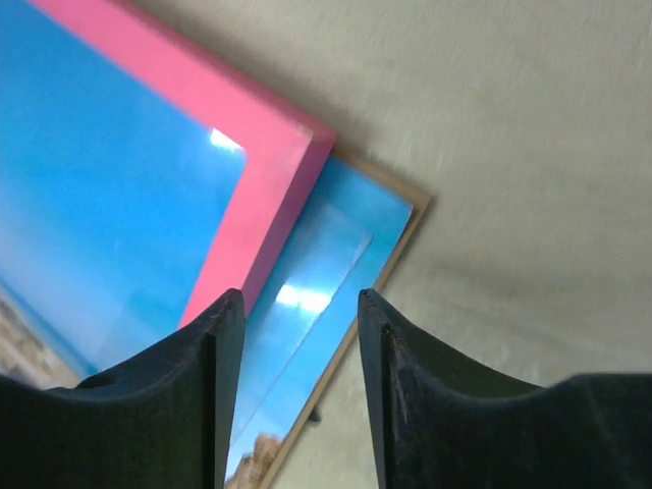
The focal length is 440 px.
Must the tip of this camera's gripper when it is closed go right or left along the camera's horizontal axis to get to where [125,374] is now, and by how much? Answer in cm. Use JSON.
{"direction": "left", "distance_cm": 2.7}

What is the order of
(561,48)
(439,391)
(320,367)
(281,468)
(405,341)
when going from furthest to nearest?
1. (281,468)
2. (320,367)
3. (561,48)
4. (405,341)
5. (439,391)

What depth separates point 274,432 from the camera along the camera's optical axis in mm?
215

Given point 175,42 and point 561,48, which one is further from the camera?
point 175,42

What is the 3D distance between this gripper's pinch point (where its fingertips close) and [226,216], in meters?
0.045

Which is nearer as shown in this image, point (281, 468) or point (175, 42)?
point (175, 42)

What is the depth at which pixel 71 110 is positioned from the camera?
23.1cm

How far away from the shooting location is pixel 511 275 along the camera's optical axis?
0.507 ft

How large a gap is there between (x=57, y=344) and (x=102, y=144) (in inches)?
5.97

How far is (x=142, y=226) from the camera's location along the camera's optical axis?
8.88 inches

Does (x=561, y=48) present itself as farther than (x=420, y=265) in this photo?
No

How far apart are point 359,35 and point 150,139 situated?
0.365 feet

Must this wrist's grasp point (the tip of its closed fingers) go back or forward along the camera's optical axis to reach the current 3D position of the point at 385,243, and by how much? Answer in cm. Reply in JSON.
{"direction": "forward", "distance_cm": 1.9}

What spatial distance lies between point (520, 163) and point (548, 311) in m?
0.051

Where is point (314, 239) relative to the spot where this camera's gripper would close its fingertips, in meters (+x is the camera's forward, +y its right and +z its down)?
(0.032, 0.004, -0.020)

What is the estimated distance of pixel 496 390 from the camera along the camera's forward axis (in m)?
0.068

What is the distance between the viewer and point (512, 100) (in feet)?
0.469

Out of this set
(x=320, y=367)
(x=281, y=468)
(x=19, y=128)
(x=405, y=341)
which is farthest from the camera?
(x=19, y=128)

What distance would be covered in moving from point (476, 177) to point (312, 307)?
0.274ft

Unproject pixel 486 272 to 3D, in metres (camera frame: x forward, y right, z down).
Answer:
(0.158, 0.056, 0.010)

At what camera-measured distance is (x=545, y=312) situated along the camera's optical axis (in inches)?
6.01

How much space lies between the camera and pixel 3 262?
302 mm

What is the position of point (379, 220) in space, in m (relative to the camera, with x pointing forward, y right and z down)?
(0.167, 0.020, -0.009)

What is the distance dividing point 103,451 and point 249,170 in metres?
0.119

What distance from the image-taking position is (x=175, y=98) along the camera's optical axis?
169mm

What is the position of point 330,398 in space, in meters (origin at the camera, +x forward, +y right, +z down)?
(0.200, 0.002, 0.070)

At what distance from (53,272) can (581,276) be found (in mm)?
287
